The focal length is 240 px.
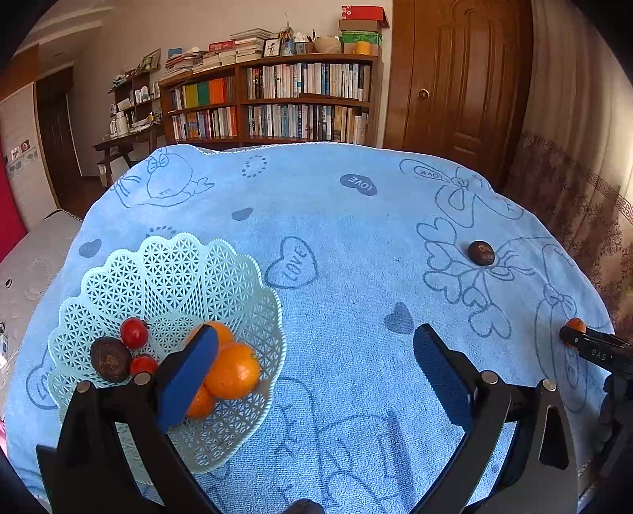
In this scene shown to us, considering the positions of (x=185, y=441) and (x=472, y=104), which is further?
(x=472, y=104)

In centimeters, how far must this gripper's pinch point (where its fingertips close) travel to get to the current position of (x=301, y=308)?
9.6

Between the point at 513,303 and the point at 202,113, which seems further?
the point at 202,113

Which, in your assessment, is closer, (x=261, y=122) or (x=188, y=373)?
(x=188, y=373)

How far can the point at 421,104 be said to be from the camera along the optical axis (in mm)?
1094

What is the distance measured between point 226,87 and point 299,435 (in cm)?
179.2

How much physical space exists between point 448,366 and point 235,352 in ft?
0.390

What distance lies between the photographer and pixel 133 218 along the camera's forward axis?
274mm

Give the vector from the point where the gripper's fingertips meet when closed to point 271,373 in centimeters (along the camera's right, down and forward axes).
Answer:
(-2.5, 3.5, 0.4)

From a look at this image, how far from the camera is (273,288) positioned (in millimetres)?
240

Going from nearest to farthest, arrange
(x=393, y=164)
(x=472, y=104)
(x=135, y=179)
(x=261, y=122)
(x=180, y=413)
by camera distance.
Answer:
(x=180, y=413) < (x=135, y=179) < (x=393, y=164) < (x=472, y=104) < (x=261, y=122)

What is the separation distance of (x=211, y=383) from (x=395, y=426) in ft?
0.438

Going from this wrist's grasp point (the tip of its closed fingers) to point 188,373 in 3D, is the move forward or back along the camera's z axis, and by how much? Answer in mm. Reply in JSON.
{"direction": "back", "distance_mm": 54}

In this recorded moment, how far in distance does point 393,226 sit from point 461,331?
0.571 ft

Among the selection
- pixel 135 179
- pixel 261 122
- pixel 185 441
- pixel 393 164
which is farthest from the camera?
pixel 261 122

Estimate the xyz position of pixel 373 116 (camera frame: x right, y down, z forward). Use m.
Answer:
(0.309, -0.741, 1.088)

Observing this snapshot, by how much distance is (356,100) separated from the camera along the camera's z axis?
3.500 ft

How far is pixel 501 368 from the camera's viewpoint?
0.168 m

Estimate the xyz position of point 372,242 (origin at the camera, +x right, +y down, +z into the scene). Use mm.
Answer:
(74, -21, 301)

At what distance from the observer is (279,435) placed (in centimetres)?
13.7

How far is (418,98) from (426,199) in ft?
3.737

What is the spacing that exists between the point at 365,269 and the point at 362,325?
0.247 ft

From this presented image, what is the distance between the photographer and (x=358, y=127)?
3.813 feet

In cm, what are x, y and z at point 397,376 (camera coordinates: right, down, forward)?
(6.8, 9.7, 17.5)

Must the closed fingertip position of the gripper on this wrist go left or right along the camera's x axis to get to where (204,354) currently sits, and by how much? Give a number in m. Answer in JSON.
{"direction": "left", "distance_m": 0.047}

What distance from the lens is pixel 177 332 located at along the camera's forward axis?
0.633ft

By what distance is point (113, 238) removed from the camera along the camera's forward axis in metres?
0.234
